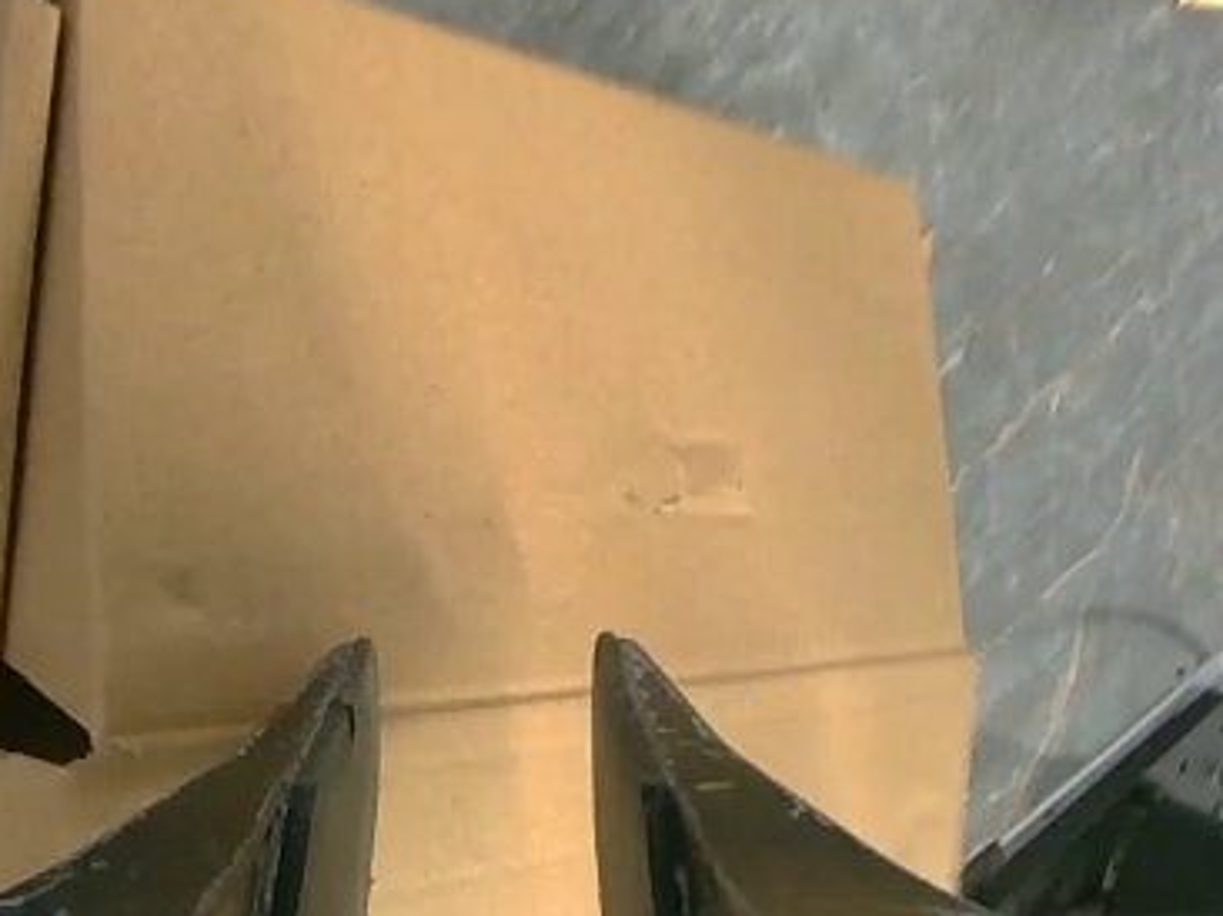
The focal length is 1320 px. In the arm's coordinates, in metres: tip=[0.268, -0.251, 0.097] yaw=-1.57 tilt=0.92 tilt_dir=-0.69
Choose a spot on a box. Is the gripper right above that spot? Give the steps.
Box: pixel (302, 322)
Going straight down, the gripper lands at: (399, 634)
Error right in the picture ≈ -0.007 m
Error up in the picture ≈ 0.037 m
Picture right, in the arm's axes = (cos(yaw), sin(yaw)) = (cos(-1.57), sin(-1.57)) = (0.001, -1.000)
Picture up, in the arm's axes = (-sin(yaw), cos(yaw)) = (1.000, 0.001)
Move = error right × picture right + error up × picture up = -0.007 × (0.001, -1.000) + 0.037 × (1.000, 0.001) = (0.037, 0.007) m
New position = tip + move = (0.268, -0.251) + (0.037, 0.007) = (0.305, -0.244) m
Distance to move = √(0.037² + 0.007²) = 0.038 m
Lined up (within 0.02 m)? 0.038 ≥ 0.02, so no
